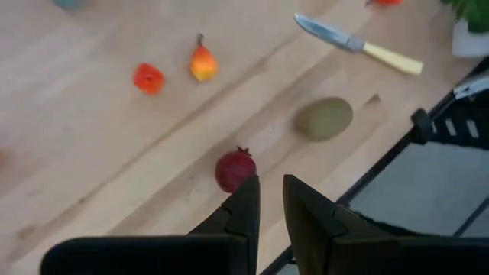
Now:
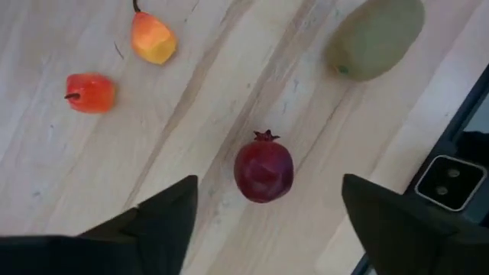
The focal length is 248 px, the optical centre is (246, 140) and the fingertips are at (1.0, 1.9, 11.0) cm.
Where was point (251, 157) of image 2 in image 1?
[233, 161]
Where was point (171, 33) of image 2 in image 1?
[217, 68]
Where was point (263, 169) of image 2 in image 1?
[237, 171]
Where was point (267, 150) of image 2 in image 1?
[243, 160]
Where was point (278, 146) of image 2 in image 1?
[250, 160]
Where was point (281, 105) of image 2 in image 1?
[259, 137]
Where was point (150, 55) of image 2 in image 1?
[199, 73]
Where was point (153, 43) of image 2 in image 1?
[205, 68]
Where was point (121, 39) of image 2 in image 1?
[180, 55]
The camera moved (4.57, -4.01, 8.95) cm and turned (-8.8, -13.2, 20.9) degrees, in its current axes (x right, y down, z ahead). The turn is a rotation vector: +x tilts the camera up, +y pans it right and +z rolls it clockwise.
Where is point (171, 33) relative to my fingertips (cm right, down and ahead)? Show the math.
In image 1: (217, 68)
Lens distortion: small
Without the rotation = (217, 68) rotated by (8.8, 13.2, -20.9) degrees = (241, 32)
Disparity in x = 241 - 171 = 70 px
Pixels from centre = 241 - 246 = -5 px
Depth = (focal length * move right - pixels from centre * move ahead) / disparity = (248 * 4.57 - (-5) * 8.95) / 70 = (1133.36 - (-44.75)) / 70 = 1178.11 / 70 = 16.8 cm
Right of the camera = (x - centre x) * depth / focal length = (171 - 246) * 16.8 / 248 = -5.1 cm
Down from the camera = (y - centre y) * depth / focal length = (33 - 140) * 16.8 / 248 = -7.2 cm
From the fingertips = (right, down, depth) - fingertips = (-5.1, -7.2, 16.8) - (1.0, 1.9, 11.0) = (-6.1, -9.1, 5.8) cm
Between the fingers? no
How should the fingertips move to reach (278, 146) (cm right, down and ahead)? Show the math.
In image 1: (250, 160)
Lens distortion: small
Without the rotation = (250, 160) rotated by (8.8, 13.2, -20.9) degrees = (307, 109)
Disparity in y = 109 - 146 = -37 px
Pixels from centre = 109 - 140 = -31 px
Depth = (focal length * move down - pixels from centre * move ahead) / disparity = (248 * (-4.01) - (-31) * 8.95) / (-37) = (-994.48 - (-277.45)) / (-37) = -717.03 / (-37) = 19.4 cm
Right of the camera = (x - centre x) * depth / focal length = (278 - 246) * 19.4 / 248 = 2.5 cm
Down from the camera = (y - centre y) * depth / focal length = (146 - 140) * 19.4 / 248 = 0.5 cm
From the fingertips = (right, down, depth) - fingertips = (2.5, 0.5, 19.4) - (1.0, 1.9, 11.0) = (1.5, -1.4, 8.4) cm
Between the fingers? no
